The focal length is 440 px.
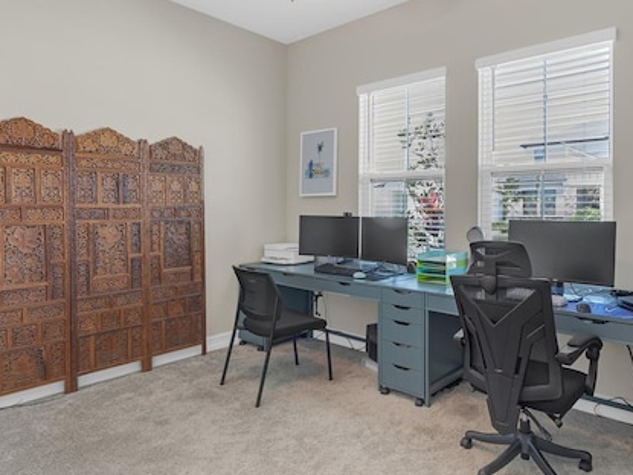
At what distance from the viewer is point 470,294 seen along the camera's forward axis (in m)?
2.11

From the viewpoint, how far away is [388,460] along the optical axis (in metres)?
2.36

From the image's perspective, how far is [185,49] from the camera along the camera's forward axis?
4.05 meters

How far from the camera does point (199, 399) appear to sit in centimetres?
326

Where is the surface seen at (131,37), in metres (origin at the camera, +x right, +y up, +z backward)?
(-1.49, 1.65, -3.75)

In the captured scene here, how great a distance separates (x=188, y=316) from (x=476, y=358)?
8.97ft

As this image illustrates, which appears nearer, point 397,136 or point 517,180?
point 517,180

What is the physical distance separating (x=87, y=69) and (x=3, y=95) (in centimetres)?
59

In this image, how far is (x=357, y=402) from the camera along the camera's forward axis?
10.1ft

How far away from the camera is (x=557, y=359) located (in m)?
1.92

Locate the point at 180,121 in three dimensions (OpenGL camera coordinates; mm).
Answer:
(-1186, 1045, -4050)

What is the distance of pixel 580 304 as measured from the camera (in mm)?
2280

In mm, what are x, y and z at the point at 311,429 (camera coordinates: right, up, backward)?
(-10, -1151, -2733)

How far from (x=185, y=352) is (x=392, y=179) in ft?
7.89

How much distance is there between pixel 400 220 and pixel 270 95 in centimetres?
218

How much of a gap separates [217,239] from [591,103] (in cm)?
334

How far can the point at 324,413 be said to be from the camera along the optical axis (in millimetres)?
2939

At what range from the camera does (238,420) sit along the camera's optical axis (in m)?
2.91

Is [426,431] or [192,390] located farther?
[192,390]

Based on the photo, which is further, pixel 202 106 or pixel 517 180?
pixel 202 106

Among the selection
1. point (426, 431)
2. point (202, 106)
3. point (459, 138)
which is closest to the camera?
point (426, 431)

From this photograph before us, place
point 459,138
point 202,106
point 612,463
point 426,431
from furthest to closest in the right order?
point 202,106, point 459,138, point 426,431, point 612,463

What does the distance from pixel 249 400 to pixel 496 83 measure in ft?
9.58
